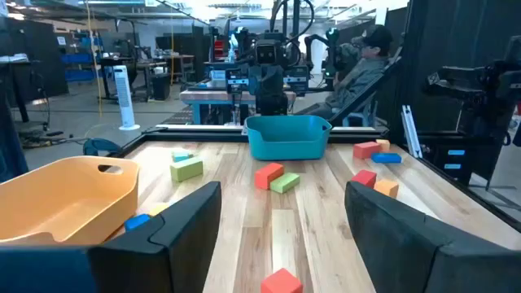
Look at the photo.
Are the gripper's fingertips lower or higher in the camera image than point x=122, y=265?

higher

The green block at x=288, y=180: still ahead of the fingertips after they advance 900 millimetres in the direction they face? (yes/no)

no

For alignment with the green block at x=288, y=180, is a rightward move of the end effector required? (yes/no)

yes

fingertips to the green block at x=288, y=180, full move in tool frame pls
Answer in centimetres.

right 3.9; down 17.3; forward 35.8

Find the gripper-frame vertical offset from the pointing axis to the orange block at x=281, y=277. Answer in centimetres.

down 16.0

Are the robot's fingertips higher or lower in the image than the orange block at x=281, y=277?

higher

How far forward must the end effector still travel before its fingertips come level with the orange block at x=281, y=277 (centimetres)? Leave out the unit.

11.1

